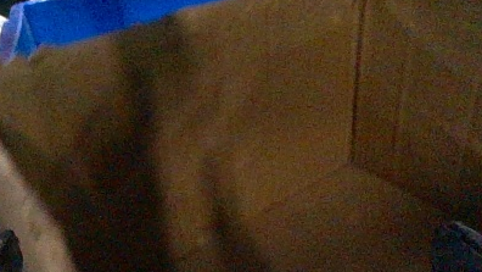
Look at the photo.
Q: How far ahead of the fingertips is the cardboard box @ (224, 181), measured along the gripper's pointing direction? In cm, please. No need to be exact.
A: 25 cm
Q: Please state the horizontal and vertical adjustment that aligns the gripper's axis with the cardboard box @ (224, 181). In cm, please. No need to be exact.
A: 2 cm right, 17 cm down
